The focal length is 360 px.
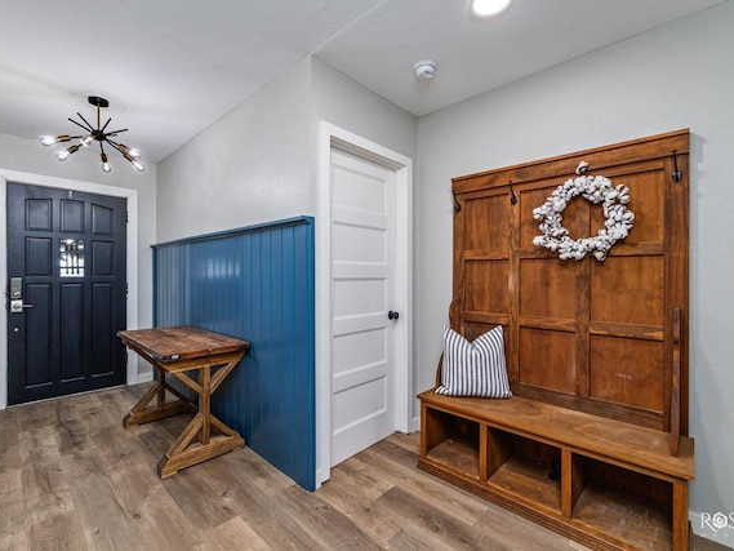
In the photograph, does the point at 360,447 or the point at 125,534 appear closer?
the point at 125,534

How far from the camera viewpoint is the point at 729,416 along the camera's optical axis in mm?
1689

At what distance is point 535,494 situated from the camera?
188 cm

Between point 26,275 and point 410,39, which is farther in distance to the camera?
point 26,275

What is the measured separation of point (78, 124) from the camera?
9.03ft

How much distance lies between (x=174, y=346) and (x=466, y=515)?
1.98 meters

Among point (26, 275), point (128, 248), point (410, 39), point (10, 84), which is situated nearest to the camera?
point (410, 39)

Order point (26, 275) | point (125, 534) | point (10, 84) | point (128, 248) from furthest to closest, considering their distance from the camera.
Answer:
point (128, 248)
point (26, 275)
point (10, 84)
point (125, 534)

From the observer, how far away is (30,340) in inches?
130

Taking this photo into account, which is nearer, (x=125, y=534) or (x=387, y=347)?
(x=125, y=534)

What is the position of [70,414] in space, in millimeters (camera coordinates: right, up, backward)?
(-2543, -1194, -3029)

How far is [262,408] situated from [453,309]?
146 centimetres

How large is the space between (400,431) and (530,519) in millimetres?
1115

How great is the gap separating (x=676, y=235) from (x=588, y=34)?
112 cm

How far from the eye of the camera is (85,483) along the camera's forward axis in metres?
2.05

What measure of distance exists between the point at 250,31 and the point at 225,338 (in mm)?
1964

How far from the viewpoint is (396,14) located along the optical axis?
178cm

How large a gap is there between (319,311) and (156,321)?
2.77 m

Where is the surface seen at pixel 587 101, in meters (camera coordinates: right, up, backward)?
(1.24, 0.98, -2.07)

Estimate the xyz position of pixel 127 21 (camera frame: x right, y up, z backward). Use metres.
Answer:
(-1.22, 1.29, -1.80)

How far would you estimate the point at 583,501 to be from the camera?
6.07 feet

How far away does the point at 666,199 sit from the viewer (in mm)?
1816

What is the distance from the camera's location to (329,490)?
2035mm
